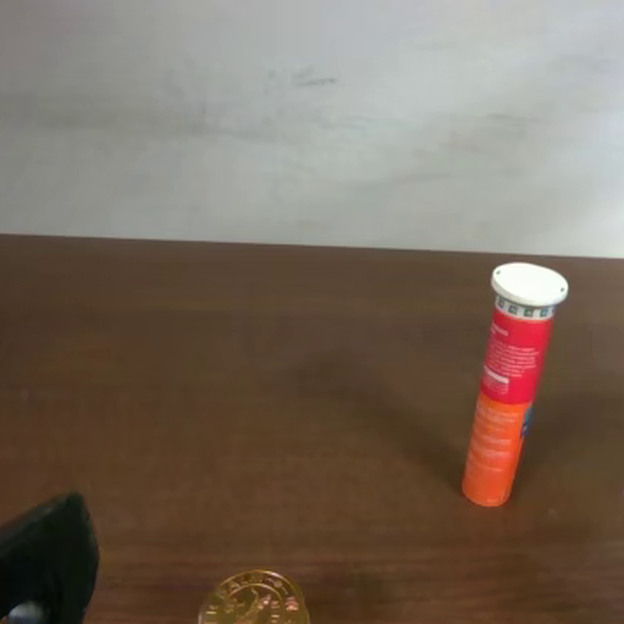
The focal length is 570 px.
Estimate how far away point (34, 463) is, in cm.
33.1
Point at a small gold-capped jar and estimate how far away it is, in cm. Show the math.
Pixel: (255, 605)
Endpoints: (204, 601), (303, 601)
Size in the image = 303 - 204 = 99 px
Real size: about 3.6 cm
Distance from the camera = focal length * real size / size in the image = 570 * 3.6 / 99 = 20.7 cm
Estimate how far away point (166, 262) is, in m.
0.572
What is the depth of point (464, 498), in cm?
32.5
